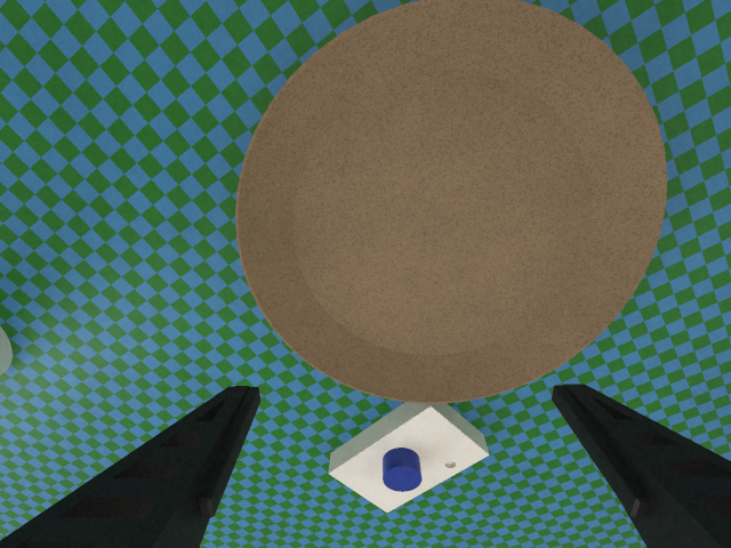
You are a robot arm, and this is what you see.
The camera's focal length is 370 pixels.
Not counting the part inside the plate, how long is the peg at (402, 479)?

1.7 centimeters

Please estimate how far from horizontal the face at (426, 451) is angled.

0 degrees

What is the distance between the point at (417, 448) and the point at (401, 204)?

20.6 centimeters

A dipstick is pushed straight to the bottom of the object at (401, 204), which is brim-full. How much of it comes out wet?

2.0 centimeters

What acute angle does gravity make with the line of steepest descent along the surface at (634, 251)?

54 degrees

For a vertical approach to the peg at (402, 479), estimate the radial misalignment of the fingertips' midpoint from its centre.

22.2 centimeters

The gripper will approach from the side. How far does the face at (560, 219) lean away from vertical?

90 degrees

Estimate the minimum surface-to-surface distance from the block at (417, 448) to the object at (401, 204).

0.5 centimeters

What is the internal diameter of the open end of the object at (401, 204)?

25.6 centimeters

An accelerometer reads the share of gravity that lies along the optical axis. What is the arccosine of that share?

26 degrees

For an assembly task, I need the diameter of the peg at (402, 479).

3.2 centimeters

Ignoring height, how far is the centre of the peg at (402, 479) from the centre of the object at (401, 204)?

19.8 centimeters

